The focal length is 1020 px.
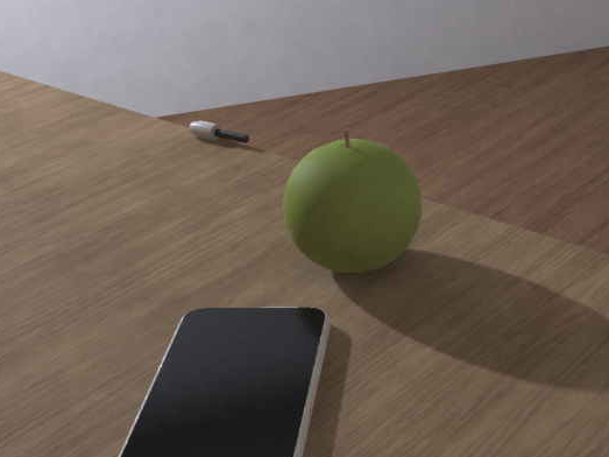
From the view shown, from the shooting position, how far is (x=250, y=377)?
475 mm

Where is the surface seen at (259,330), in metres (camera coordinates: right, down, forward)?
(-0.023, 0.051, 0.510)

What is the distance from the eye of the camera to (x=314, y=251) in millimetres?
543

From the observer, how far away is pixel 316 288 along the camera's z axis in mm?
557

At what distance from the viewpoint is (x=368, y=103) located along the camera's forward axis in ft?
9.487

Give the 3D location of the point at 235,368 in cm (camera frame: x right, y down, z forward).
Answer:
(-3.2, 6.6, 48.2)

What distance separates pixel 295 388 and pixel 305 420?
0.073 feet

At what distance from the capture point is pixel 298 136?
2715 mm

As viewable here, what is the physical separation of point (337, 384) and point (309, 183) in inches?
4.46

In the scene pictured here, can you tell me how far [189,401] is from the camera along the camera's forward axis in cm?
46.3

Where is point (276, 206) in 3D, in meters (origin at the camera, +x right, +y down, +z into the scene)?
(-0.018, -0.014, 0.651)

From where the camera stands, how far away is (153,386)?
0.476m

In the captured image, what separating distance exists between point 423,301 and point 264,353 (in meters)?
0.095

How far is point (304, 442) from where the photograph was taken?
1.437 ft

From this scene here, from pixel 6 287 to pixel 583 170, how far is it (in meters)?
1.969

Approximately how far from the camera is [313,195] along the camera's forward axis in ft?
1.746
